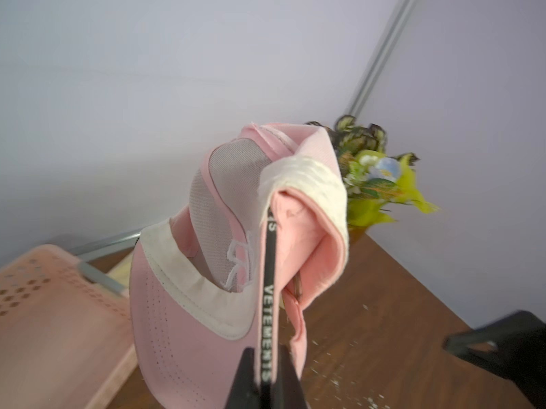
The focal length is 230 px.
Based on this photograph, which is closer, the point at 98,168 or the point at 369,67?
the point at 98,168

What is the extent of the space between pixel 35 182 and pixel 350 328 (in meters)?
0.581

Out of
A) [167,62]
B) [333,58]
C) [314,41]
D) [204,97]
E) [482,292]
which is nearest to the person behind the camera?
[167,62]

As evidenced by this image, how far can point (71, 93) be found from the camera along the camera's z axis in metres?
0.277

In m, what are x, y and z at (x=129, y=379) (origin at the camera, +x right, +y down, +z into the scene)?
(-0.204, 0.233, 0.296)

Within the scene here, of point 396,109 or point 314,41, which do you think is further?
point 396,109

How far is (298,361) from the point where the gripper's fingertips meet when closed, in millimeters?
46

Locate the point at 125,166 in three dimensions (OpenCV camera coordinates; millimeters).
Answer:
(-246, -58, 370)

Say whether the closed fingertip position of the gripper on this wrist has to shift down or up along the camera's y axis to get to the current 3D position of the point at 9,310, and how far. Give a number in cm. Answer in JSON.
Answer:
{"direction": "down", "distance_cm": 8.1}

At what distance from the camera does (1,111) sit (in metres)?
0.246

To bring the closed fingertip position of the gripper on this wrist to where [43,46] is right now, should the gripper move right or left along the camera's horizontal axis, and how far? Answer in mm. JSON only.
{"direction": "left", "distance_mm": 238}

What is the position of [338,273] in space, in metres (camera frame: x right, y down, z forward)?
(0.031, 0.032, 0.112)

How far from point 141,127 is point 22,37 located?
0.141 meters

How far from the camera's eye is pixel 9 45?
22.6 centimetres

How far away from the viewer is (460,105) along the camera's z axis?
1.802ft

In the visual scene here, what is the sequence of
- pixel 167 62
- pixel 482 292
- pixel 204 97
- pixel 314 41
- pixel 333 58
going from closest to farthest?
pixel 167 62
pixel 204 97
pixel 314 41
pixel 333 58
pixel 482 292

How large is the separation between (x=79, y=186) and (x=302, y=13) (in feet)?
1.463

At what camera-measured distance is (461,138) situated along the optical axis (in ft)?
1.834

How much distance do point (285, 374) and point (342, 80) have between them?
639 mm

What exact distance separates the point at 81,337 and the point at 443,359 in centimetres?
67.2

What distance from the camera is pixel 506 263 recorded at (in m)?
0.539

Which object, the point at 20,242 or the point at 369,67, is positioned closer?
the point at 20,242

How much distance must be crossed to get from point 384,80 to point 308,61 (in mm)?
272

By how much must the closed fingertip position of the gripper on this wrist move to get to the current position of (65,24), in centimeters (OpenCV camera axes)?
(-21.4, -23.5, 15.3)

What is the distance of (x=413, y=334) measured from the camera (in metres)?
0.502

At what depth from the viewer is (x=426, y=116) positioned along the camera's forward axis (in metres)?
0.597

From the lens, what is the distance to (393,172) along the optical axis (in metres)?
0.403
